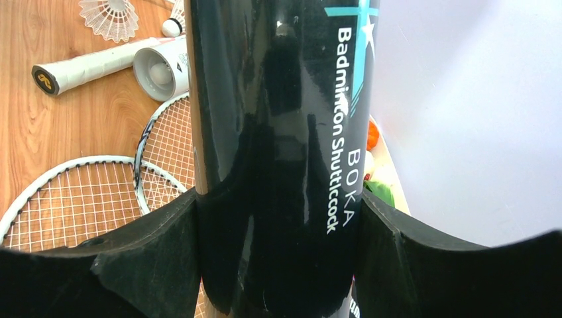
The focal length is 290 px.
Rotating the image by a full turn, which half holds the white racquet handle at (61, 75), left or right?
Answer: Left.
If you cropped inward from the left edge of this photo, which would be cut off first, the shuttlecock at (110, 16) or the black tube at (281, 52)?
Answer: The shuttlecock.
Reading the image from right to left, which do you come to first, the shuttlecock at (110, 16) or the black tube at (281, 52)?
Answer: The black tube.
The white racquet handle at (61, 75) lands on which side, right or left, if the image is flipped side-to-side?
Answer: Right.
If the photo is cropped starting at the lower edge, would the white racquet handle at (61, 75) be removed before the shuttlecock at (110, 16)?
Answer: Yes.
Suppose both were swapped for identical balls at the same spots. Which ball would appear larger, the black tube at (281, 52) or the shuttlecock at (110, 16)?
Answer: The black tube.
